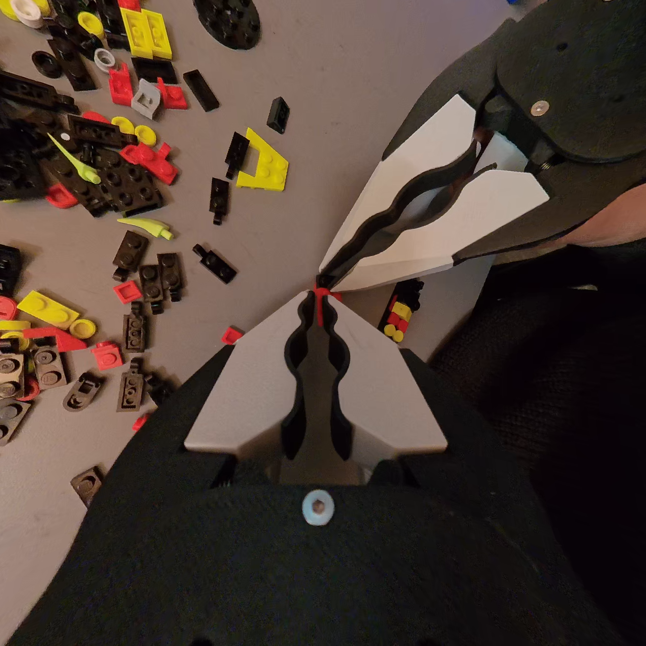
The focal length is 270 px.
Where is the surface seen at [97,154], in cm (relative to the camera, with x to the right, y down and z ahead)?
(-9.4, -7.0, 11.2)

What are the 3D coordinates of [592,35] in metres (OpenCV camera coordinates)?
(0.100, -0.107, 0.101)

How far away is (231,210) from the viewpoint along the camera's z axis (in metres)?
0.14

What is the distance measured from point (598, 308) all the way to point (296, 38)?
0.931ft

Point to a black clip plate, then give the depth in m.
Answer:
(236, 150), 0.137 m

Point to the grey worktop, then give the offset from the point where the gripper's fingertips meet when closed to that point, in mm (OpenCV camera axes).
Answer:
(314, 105), offset (-5, -117, 10)

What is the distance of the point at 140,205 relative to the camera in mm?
115

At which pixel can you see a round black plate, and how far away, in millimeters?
[227, 23], 136 millimeters

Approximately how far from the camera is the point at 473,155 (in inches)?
4.87

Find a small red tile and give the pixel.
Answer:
(231, 334)

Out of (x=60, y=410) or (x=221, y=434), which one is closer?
(x=221, y=434)

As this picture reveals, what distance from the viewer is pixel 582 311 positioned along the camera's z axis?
0.712ft

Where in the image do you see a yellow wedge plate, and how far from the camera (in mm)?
(267,166), 145 mm

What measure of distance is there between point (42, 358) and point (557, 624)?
155 millimetres

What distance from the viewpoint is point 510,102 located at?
11.3 cm

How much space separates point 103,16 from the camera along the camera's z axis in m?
0.11

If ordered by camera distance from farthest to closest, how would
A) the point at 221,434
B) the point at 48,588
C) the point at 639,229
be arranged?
the point at 639,229
the point at 221,434
the point at 48,588

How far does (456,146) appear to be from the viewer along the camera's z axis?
12.2 cm

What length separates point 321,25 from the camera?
165mm

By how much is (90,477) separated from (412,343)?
191mm

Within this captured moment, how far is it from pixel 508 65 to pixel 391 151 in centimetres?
5.2

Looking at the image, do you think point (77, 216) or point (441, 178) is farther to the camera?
point (441, 178)
